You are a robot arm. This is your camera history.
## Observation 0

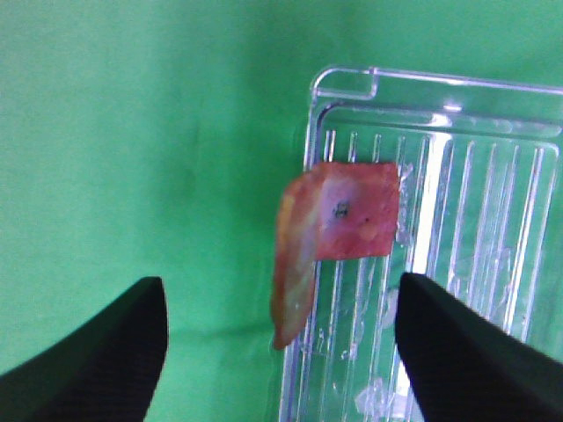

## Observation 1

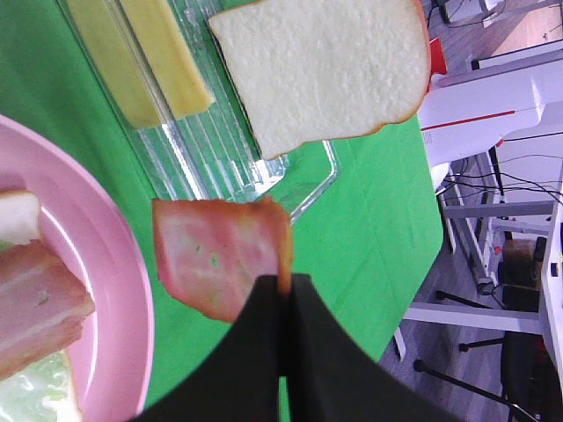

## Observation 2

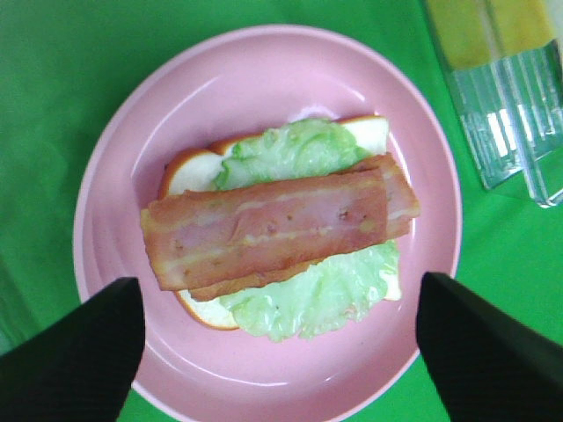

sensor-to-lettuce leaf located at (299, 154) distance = 222 mm
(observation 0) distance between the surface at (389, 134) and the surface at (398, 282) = 71 mm
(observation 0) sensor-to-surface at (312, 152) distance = 193 mm
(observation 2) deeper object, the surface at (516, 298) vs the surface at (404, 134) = the surface at (516, 298)
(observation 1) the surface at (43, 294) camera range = 179 mm
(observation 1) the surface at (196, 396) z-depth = 65 mm
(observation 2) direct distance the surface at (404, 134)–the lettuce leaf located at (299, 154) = 71 mm
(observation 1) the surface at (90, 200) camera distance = 201 mm
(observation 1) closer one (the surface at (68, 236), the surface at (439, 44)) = the surface at (68, 236)
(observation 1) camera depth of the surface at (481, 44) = 3798 mm
